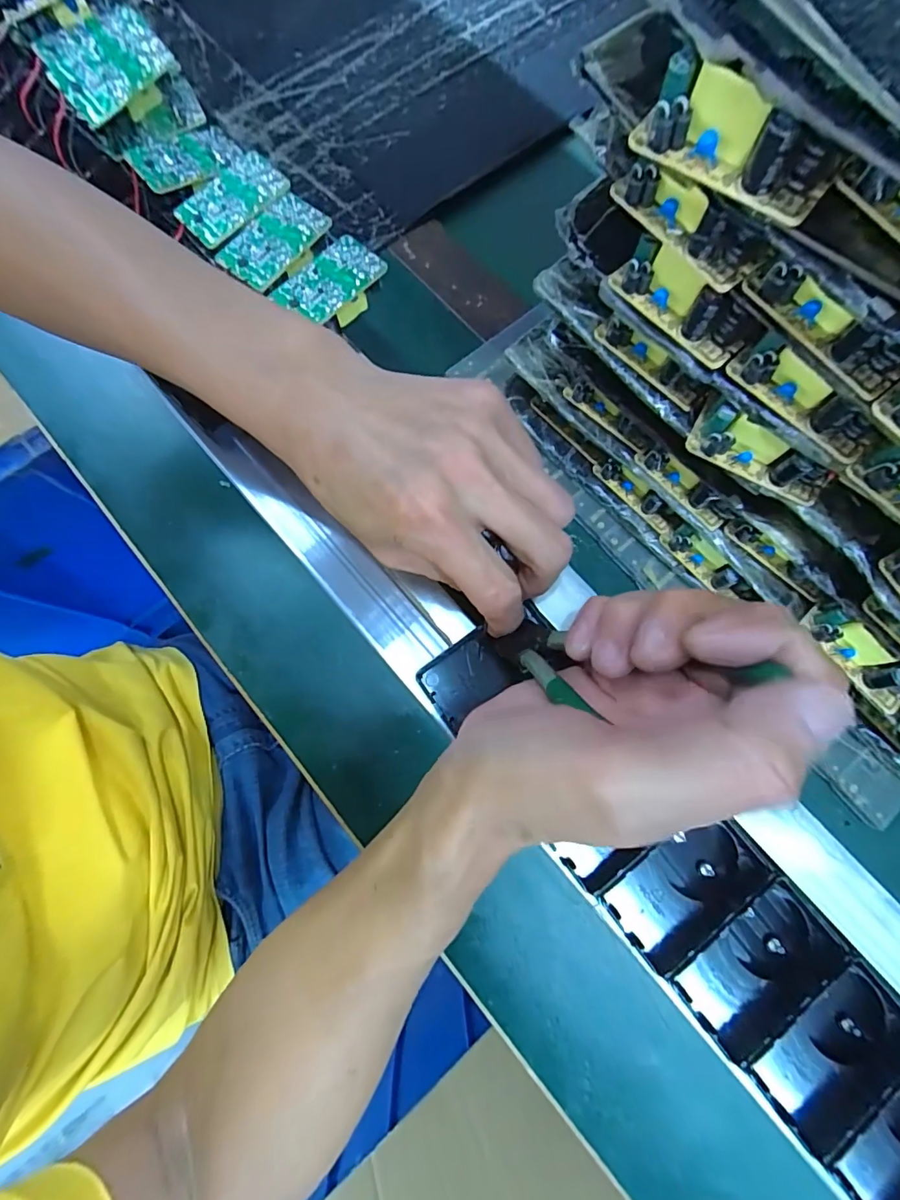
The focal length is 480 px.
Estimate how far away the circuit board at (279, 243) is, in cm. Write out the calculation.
Edge pixels: (236, 278), (310, 204)
Real span ≈ 6.1 cm
Apparent span = √((310 - 236)² + (278 - 204)²) = 105 px
Distance from the camera = focal length · real span / apparent span = 480 · 6.1 / 105 = 27.9 cm
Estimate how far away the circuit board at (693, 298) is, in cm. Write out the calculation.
Edge pixels: (629, 258), (742, 349)
Real span ≈ 6.1 cm
Apparent span = √((742 - 629)² + (349 - 258)²) = 145 px
Distance from the camera = focal length · real span / apparent span = 480 · 6.1 / 145 = 20.2 cm
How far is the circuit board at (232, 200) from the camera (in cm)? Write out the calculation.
Edge pixels: (189, 232), (272, 165)
Real span ≈ 6.4 cm
Apparent span = √((272 - 189)² + (232 - 165)²) = 107 px
Distance from the camera = focal length · real span / apparent span = 480 · 6.4 / 107 = 28.7 cm
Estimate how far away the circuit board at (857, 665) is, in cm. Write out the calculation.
Edge pixels: (809, 610), (899, 710)
Real span ≈ 7.1 cm
Apparent span = √((899 - 809)² + (710 - 610)²) = 135 px
Distance from the camera = focal length · real span / apparent span = 480 · 7.1 / 135 = 25.2 cm
